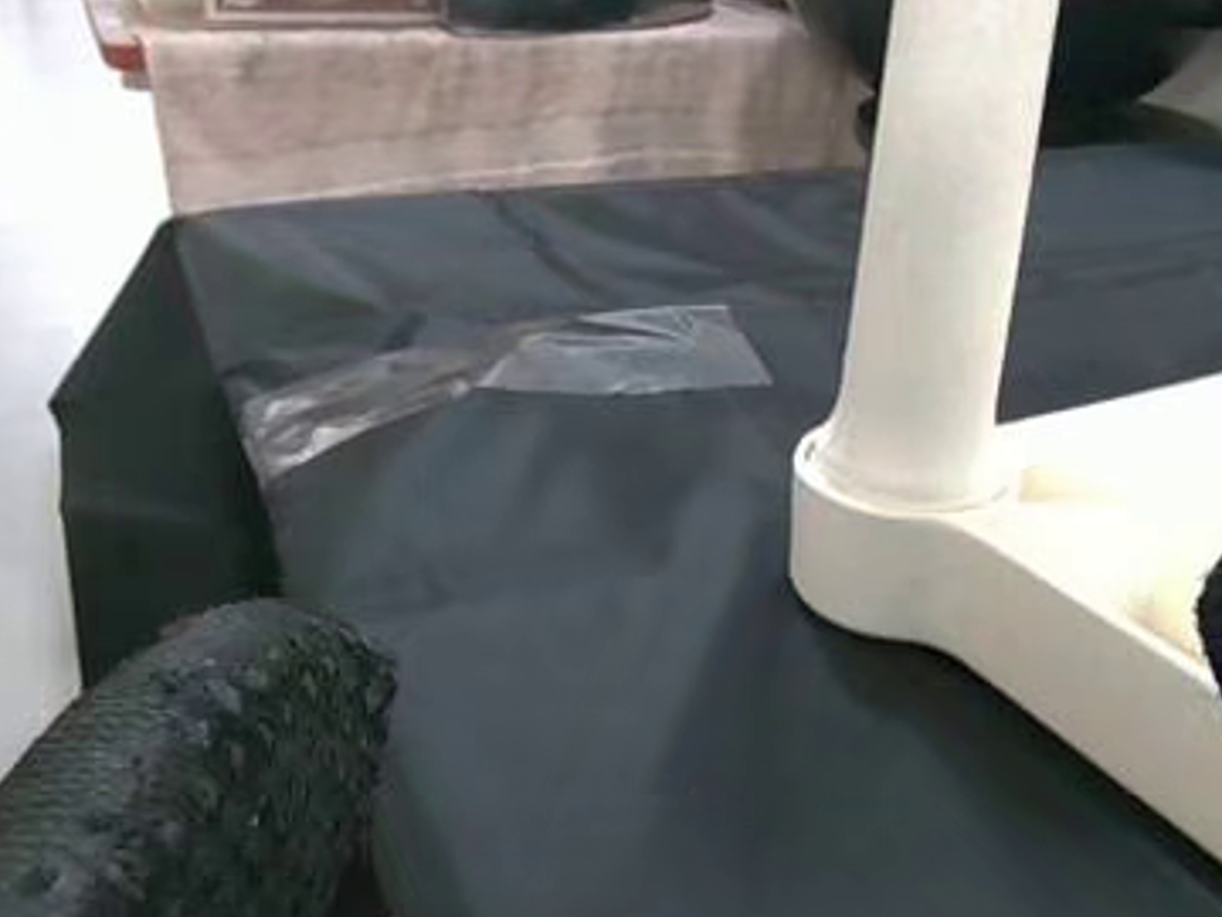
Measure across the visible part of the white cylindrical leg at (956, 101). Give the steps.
Real span ≈ 3.4 cm
Endpoints: (882, 92), (1041, 113)
Span in the image = sqrt((1041 - 882)^2 + (113 - 92)^2) = 160 px
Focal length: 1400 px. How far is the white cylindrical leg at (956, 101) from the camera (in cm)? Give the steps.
Depth = focal length * real span / span in the image = 1400 * 3.4 / 160 = 29.8 cm
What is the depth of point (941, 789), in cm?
28.6
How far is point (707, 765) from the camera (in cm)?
28.9
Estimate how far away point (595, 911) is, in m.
0.253
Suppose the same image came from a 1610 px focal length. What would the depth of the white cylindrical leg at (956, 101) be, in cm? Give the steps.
Depth = focal length * real span / span in the image = 1610 * 3.4 / 160 = 34.2 cm
